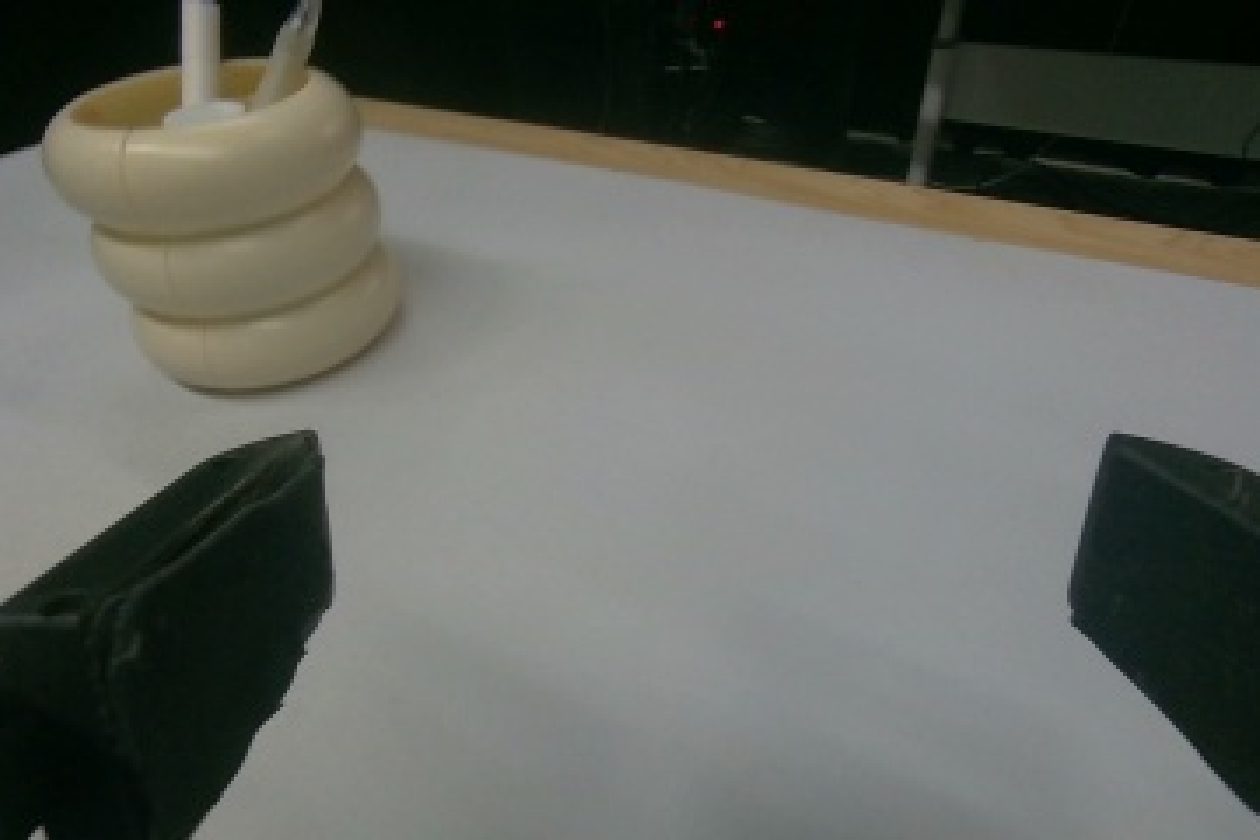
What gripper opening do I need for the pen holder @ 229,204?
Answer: 9.5 cm
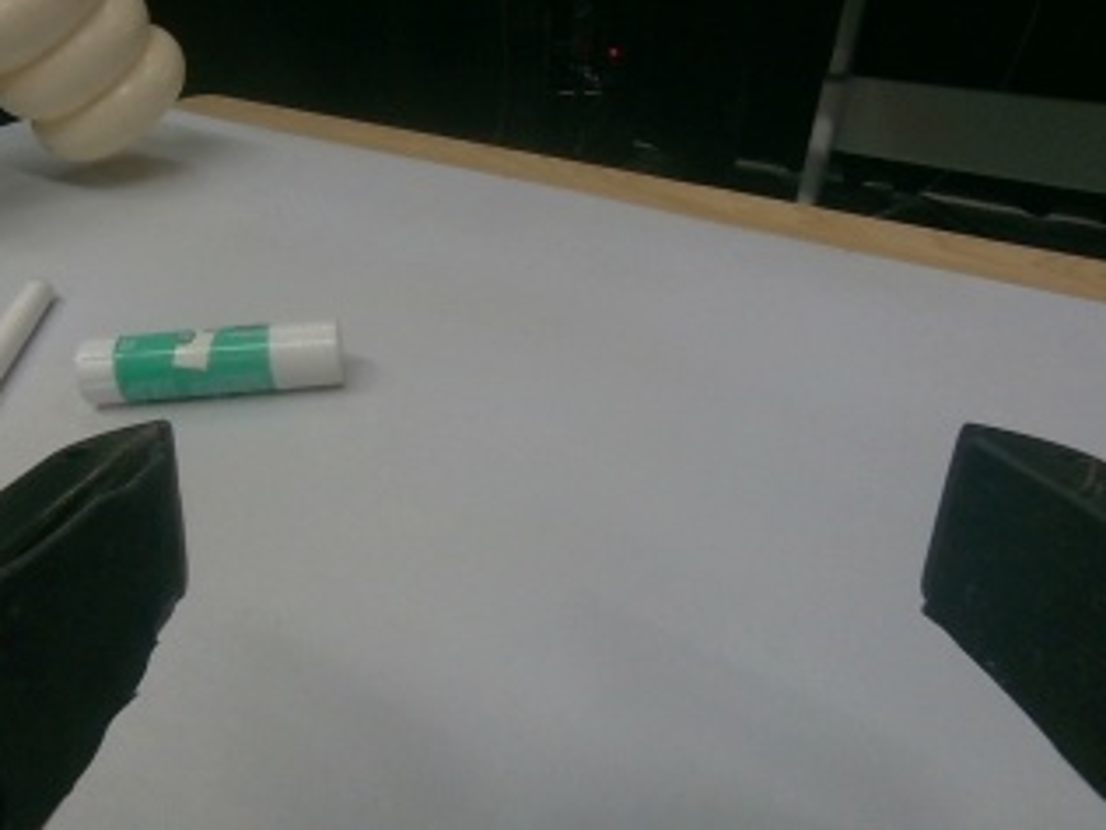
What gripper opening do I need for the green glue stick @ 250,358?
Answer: 2.3 cm
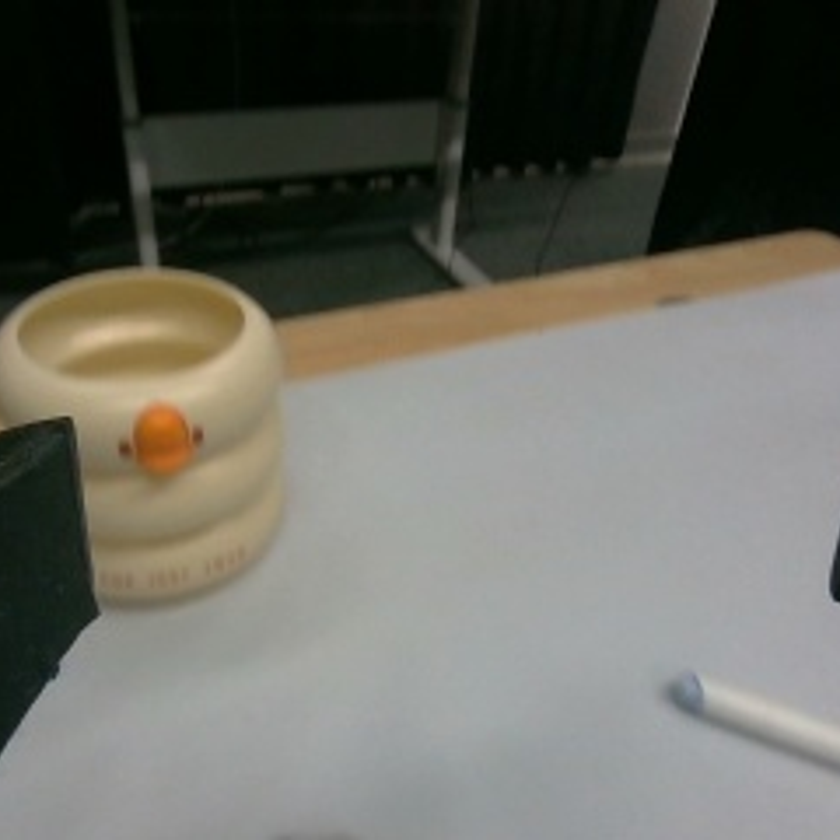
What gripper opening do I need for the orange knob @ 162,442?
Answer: 1.9 cm
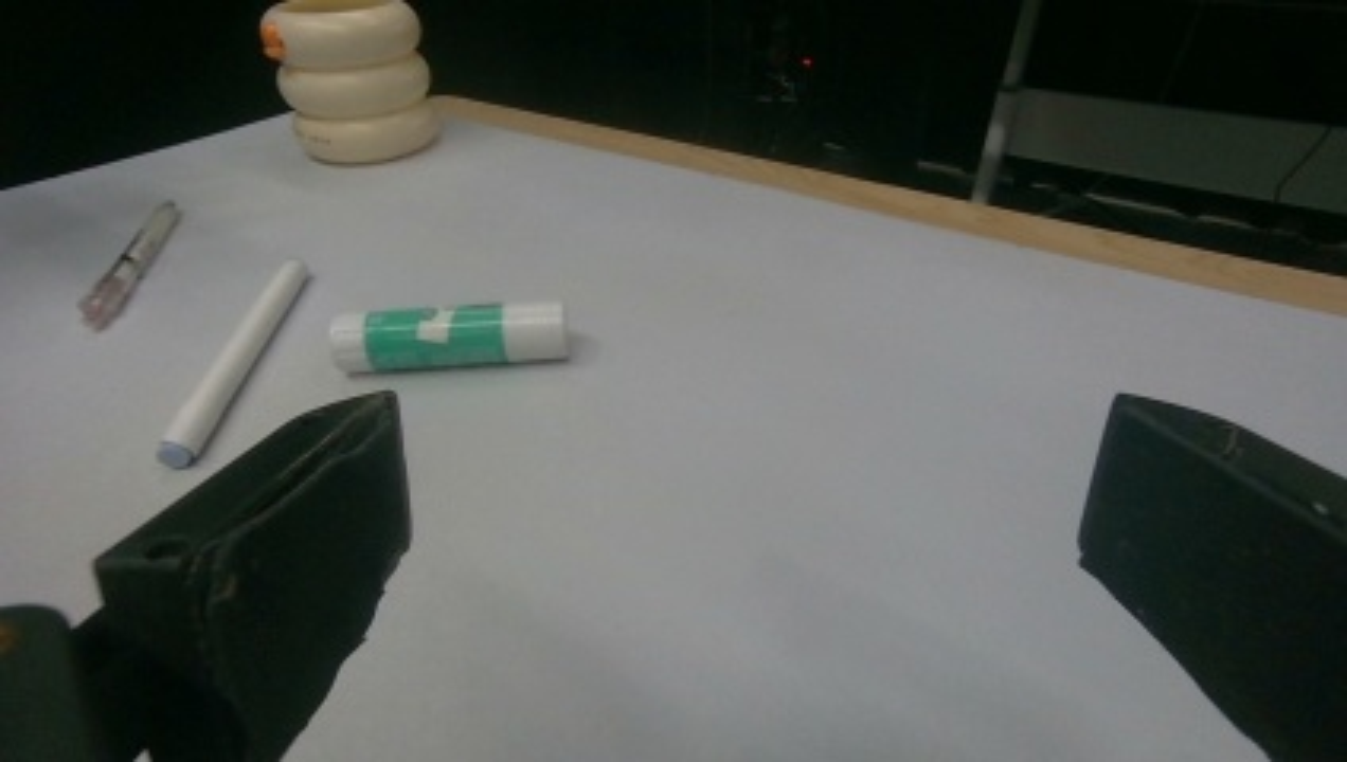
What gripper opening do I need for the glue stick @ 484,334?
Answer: 2.4 cm
